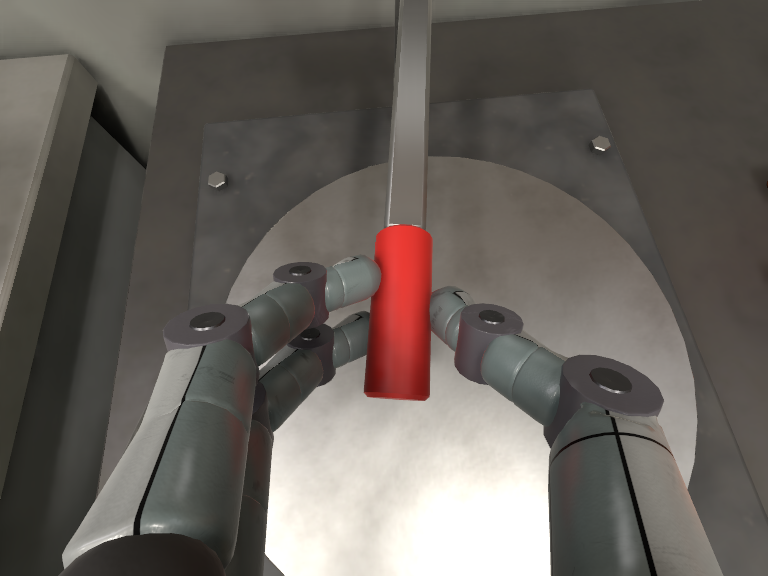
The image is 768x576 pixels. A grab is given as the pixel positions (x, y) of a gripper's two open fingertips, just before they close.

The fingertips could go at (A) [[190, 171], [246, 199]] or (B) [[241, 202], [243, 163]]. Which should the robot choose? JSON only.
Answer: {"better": "A", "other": "misses"}

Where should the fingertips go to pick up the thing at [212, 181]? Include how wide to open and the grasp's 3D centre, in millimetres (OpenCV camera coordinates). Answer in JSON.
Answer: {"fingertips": [[199, 195], [238, 172]], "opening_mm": 37, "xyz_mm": [-136, -86, 283]}

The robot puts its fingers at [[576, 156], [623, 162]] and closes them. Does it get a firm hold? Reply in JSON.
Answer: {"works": false, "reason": "slips"}

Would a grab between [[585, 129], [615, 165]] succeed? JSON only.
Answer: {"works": true}

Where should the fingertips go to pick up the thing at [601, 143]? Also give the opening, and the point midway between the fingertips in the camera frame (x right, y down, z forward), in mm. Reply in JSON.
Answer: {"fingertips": [[578, 137], [617, 159]], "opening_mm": 37, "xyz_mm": [181, -118, 290]}

